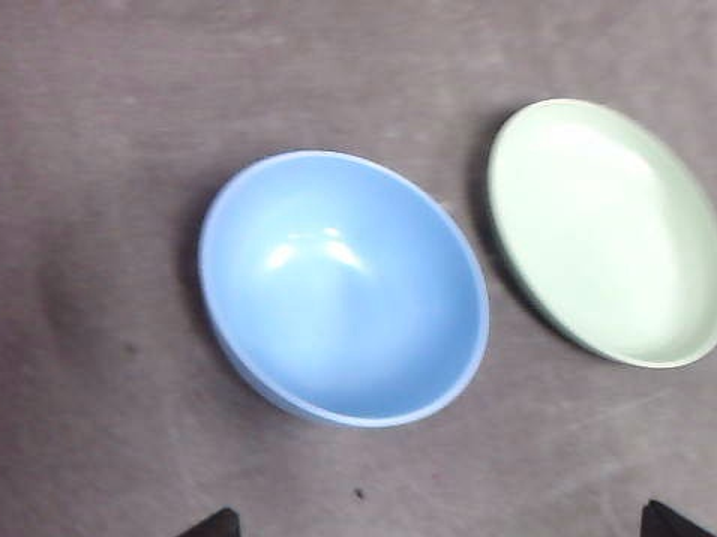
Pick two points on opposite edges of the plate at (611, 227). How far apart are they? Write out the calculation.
True size ≈ 20.1 cm
Edges: (524, 108), (692, 360)
Apparent size = √((692 - 524)² + (360 - 108)²) = 303 px
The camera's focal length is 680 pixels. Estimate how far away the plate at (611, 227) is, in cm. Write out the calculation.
Distance from the camera = focal length · true size / apparent size = 680 · 20.1 / 303 = 45.1 cm
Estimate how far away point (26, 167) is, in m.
0.314
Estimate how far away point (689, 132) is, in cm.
58.6
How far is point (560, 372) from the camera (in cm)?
42.3
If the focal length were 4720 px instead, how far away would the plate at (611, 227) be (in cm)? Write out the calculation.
Distance from the camera = focal length · true size / apparent size = 4720 · 20.1 / 303 = 313.1 cm
